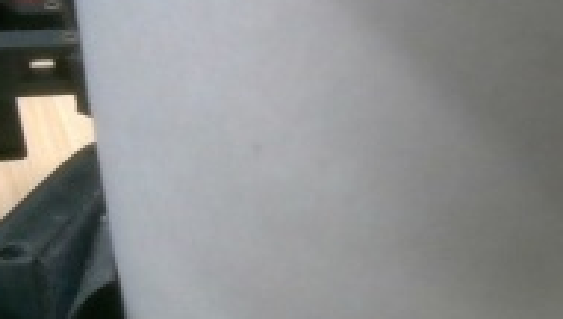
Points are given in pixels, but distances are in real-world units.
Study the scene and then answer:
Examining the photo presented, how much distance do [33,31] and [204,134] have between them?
180mm

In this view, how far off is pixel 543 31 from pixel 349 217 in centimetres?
1.9

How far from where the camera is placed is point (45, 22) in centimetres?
21.4

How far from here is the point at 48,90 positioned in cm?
20.8

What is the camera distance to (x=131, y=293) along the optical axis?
67 millimetres

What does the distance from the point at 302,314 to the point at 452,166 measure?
18 mm

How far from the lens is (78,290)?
0.238 feet

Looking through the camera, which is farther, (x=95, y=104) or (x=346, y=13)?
(x=95, y=104)

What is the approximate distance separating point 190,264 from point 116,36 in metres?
0.020

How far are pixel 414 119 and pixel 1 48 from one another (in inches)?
7.20

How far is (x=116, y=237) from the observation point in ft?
0.219

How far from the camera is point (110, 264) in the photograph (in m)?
0.075

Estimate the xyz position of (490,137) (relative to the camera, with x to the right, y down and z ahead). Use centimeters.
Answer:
(1.4, -0.1, 4.1)

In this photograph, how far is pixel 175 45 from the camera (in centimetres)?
4.6

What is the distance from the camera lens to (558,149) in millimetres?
41

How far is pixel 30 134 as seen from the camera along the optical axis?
0.370m

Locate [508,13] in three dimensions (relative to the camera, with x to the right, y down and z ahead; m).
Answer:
(0.014, -0.009, 0.037)

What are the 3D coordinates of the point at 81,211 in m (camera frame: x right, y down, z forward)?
(-0.023, 0.006, 0.076)
